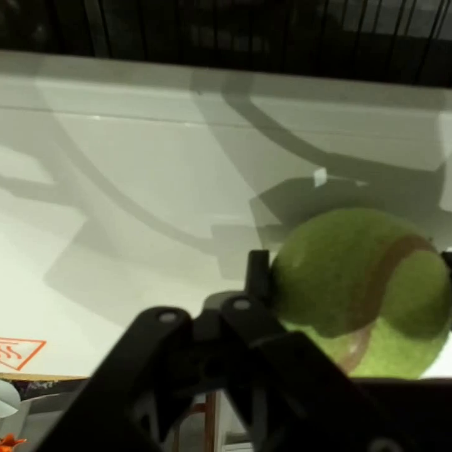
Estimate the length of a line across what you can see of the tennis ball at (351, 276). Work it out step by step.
True size ≈ 6.0 cm
Edges: (292, 230), (442, 347)
Size in pixels = √((442 − 292)² + (347 − 230)²) = 190 px
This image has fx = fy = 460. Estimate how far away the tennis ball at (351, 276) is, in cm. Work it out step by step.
Distance = focal length × true size / size in pixels = 460 × 6.0 / 190 = 14.5 cm
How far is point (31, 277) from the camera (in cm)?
20.4
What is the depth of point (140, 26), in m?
0.288
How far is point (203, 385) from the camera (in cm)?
11.8
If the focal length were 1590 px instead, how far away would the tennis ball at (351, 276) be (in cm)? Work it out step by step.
Distance = focal length × true size / size in pixels = 1590 × 6.0 / 190 = 50.2 cm
